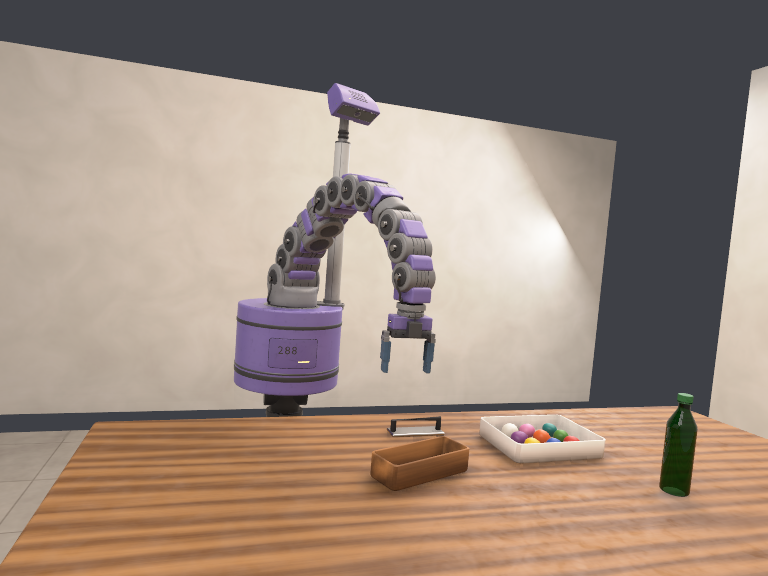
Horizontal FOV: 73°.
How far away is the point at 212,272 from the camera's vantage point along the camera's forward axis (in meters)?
3.79

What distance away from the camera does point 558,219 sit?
461.5cm

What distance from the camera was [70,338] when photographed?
3.56 m

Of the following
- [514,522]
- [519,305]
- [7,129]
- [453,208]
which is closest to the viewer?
[514,522]

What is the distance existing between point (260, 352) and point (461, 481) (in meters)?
0.74

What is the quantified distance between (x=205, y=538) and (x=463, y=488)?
0.52 m

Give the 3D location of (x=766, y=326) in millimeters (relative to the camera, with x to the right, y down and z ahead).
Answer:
(2346, 236, 3209)

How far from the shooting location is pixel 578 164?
15.166 ft

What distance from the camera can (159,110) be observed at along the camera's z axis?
358.4cm

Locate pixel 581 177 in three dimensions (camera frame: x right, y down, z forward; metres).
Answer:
(1.753, -0.981, 4.645)

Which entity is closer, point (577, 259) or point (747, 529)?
point (747, 529)

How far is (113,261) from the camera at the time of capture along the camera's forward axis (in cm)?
358.8

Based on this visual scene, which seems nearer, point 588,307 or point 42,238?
point 42,238

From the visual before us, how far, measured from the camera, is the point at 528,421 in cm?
147.8

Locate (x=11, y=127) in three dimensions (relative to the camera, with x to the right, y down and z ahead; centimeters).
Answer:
(-237.7, -102.4, 333.9)

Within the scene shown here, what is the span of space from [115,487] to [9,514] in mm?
1842

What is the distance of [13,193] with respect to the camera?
337.6cm

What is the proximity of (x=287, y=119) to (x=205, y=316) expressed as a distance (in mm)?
1560

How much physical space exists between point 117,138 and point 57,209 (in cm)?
61.2

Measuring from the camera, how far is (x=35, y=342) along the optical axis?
11.465ft

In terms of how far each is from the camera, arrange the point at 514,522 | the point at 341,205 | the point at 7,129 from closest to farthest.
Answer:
1. the point at 514,522
2. the point at 341,205
3. the point at 7,129

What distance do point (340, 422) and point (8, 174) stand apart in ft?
10.42

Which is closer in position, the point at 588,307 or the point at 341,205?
the point at 341,205
